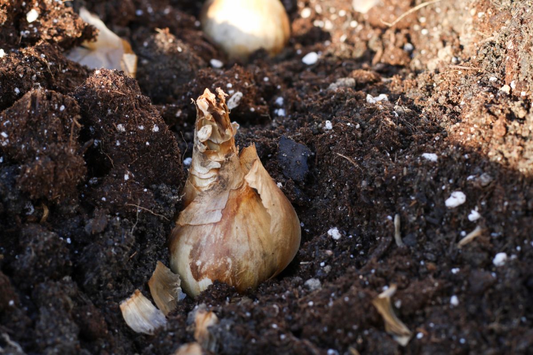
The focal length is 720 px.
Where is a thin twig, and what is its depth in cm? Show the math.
Location: (147, 211)
Endpoints: (126, 203), (169, 219)
Span in the image = √((169 - 126)² + (219 - 203)²) = 46 px
Real span ≈ 1.6 cm
Distance from the camera = focal length · real span / span in the image = 720 · 1.6 / 46 = 25.0 cm
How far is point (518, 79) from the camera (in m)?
0.252
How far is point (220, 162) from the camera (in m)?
0.255
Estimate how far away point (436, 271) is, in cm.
23.0
